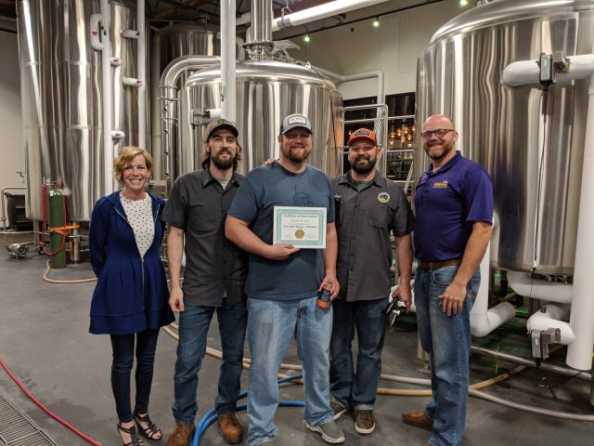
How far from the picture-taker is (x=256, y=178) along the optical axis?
6.26 ft

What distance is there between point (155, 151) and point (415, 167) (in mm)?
6289

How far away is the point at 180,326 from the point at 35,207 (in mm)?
6197

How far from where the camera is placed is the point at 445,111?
2.80 meters

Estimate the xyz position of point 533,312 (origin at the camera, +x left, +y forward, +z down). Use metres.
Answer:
(-1.80, 3.35, 0.68)

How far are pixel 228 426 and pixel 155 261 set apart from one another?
2.97 ft

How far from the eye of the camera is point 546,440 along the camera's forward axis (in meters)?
2.24

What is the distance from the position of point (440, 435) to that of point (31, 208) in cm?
717

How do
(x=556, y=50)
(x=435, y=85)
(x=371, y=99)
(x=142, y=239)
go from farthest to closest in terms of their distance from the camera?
(x=371, y=99) → (x=435, y=85) → (x=556, y=50) → (x=142, y=239)

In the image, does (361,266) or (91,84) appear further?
(91,84)

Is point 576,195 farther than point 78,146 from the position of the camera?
No

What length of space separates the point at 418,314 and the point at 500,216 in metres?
0.87

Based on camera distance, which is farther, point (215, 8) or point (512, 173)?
point (215, 8)

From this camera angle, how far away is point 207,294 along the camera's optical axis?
78.3 inches

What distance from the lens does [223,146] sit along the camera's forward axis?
1.98 m

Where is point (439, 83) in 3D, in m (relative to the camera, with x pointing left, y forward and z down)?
(-0.92, 2.82, -0.90)

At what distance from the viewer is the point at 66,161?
6.68 metres

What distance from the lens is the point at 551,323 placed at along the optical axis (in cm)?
246

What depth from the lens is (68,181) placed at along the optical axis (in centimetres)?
669

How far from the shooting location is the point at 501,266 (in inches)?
104

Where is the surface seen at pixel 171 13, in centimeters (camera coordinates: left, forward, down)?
(237, 826, -394)

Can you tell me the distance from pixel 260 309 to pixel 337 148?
311 centimetres

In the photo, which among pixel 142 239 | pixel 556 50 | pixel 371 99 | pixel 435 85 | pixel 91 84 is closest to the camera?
pixel 142 239
